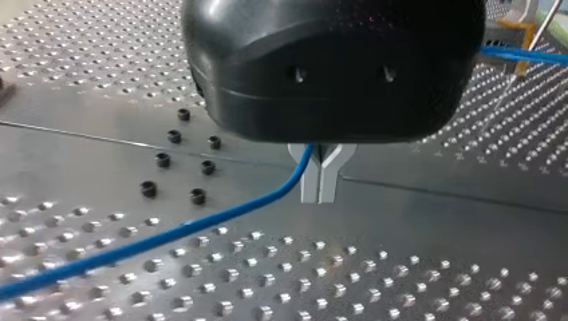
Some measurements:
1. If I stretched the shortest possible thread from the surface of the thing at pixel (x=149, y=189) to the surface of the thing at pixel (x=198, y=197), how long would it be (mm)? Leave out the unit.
21
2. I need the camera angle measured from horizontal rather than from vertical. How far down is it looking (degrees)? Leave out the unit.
37
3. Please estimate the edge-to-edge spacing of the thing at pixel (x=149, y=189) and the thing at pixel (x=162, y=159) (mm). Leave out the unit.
21
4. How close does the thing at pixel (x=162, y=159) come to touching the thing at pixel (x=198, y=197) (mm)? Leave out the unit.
33
